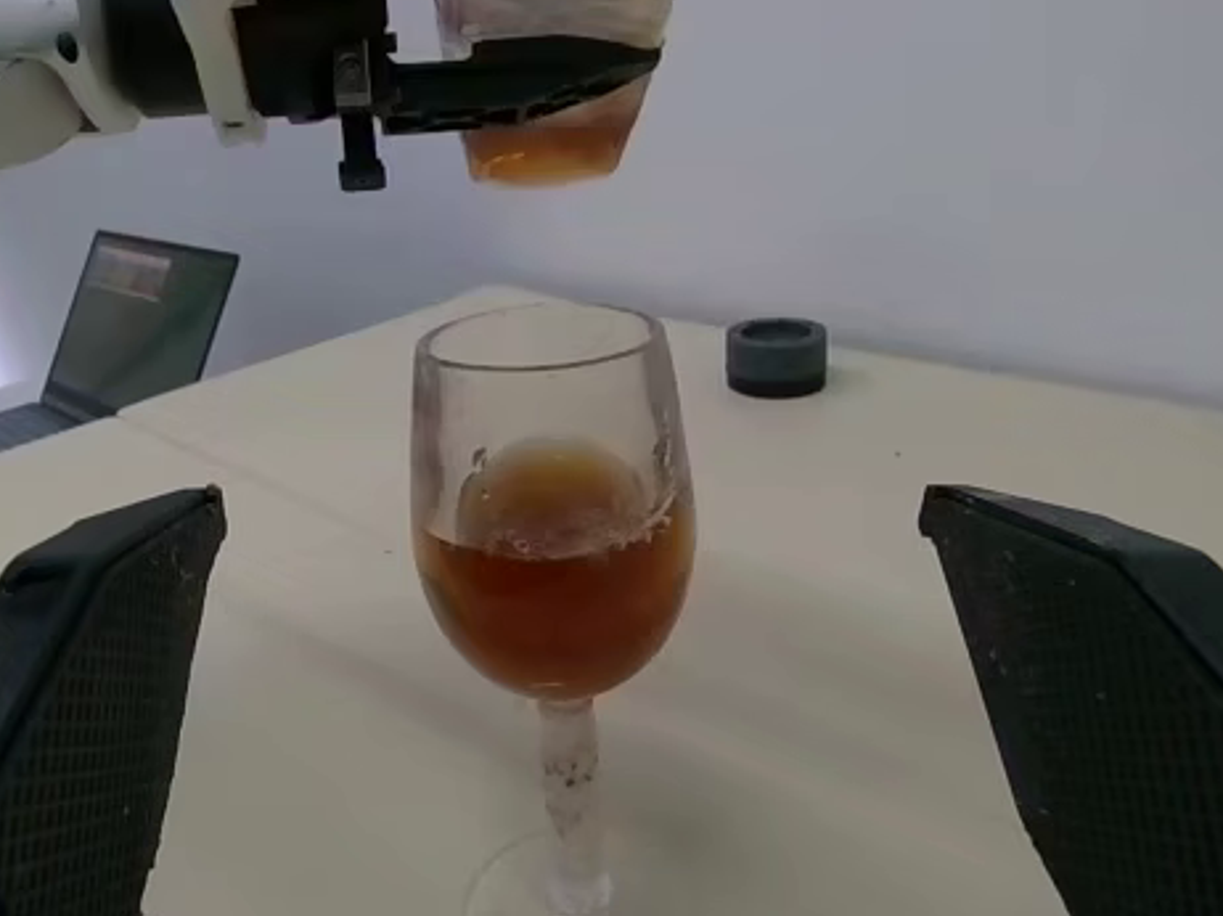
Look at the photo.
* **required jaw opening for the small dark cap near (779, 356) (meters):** 0.06
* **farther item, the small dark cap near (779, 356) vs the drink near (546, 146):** small dark cap
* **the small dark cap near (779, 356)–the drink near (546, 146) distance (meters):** 0.39
